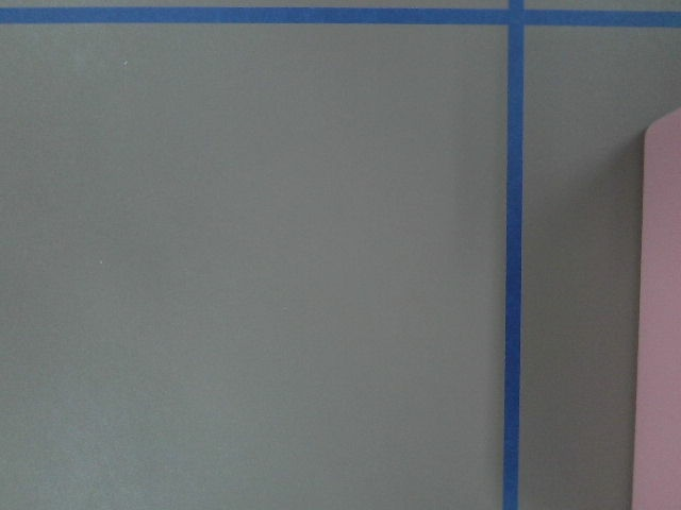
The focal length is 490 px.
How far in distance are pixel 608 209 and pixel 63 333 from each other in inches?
13.97

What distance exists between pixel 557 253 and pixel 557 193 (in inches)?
1.49

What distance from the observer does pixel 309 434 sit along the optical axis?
31.8cm

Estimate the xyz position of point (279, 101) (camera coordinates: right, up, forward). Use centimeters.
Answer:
(-3.9, 9.8, 31.0)

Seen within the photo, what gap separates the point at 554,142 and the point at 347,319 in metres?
0.17

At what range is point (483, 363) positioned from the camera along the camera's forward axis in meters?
0.32

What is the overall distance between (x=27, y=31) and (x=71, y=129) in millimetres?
67

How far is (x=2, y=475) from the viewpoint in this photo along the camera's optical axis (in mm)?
317

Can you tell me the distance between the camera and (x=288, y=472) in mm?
319

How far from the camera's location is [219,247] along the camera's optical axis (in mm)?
313

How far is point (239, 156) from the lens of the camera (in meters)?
0.31

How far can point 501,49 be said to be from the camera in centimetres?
31.0

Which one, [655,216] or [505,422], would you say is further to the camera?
[505,422]

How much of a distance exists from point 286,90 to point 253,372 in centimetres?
18.0

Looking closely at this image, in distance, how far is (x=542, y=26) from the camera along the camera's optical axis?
0.31m

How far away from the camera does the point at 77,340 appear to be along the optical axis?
1.032 feet

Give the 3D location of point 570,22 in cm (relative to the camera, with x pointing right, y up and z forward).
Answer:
(14.4, 14.8, 31.0)

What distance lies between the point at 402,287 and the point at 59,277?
0.715 ft

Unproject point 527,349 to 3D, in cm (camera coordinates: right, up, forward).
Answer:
(11.9, -5.8, 31.7)
